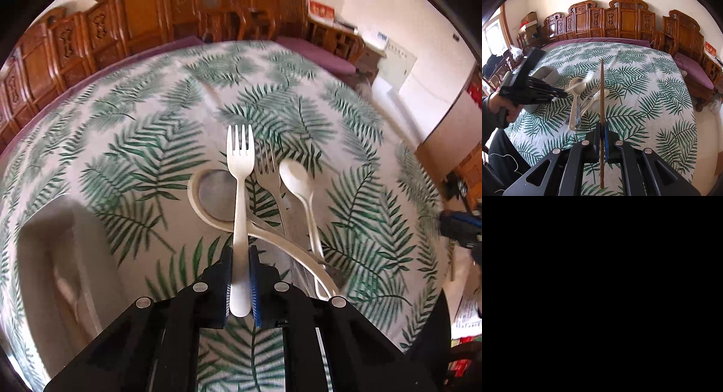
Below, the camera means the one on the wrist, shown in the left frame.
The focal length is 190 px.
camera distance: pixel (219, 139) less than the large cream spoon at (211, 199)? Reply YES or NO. NO.
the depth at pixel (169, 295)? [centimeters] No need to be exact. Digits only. 14
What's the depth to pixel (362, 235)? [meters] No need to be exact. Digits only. 0.17
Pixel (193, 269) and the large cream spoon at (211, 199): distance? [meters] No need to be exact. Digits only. 0.07
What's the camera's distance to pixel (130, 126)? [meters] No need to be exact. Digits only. 0.22
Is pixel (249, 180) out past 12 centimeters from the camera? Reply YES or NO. YES.
